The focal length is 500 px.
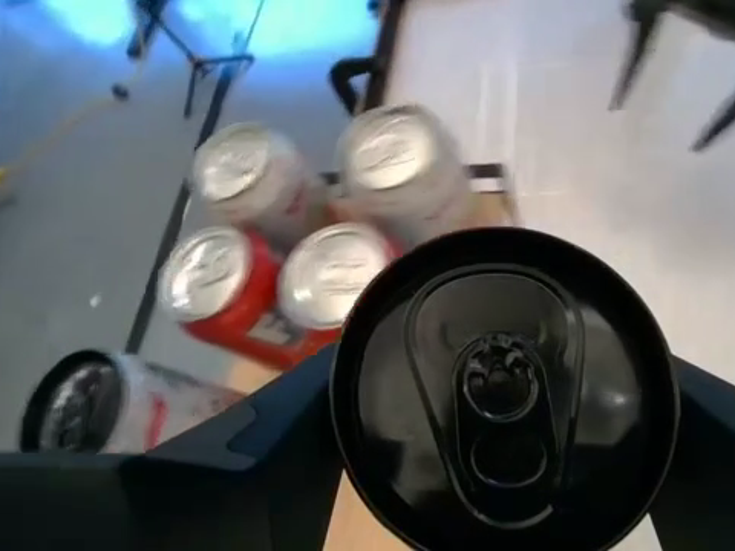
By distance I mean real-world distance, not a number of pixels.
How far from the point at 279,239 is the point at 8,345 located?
2315 millimetres

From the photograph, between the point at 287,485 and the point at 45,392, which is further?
the point at 45,392

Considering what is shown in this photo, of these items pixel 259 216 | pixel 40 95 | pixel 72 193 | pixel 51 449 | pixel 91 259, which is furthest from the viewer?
pixel 40 95

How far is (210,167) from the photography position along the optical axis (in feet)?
1.001

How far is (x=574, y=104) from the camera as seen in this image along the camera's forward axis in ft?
1.775

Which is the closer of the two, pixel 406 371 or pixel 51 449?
pixel 406 371

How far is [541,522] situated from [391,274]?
0.046 metres

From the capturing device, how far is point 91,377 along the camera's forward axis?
0.226 metres

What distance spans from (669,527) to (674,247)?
1.431 feet

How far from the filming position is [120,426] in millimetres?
211

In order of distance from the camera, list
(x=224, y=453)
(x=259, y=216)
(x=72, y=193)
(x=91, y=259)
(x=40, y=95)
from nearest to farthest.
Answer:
(x=224, y=453), (x=259, y=216), (x=91, y=259), (x=72, y=193), (x=40, y=95)

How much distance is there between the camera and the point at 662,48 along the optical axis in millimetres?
525

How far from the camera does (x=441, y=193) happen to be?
0.845ft

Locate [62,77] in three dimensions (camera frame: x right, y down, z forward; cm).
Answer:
(-166.2, -108.6, 289.4)

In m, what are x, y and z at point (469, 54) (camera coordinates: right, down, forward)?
(0.133, -0.288, 0.636)

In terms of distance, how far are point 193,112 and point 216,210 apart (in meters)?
2.215

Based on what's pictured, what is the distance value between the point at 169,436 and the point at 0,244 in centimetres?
276.2

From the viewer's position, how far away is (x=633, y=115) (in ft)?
1.661

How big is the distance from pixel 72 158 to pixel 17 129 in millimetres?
605

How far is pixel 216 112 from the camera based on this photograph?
223.2 centimetres

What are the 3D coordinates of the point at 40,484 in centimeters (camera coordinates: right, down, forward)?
(-2.4, 1.6, 3.9)

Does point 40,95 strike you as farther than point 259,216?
Yes

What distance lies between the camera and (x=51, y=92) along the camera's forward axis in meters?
2.876
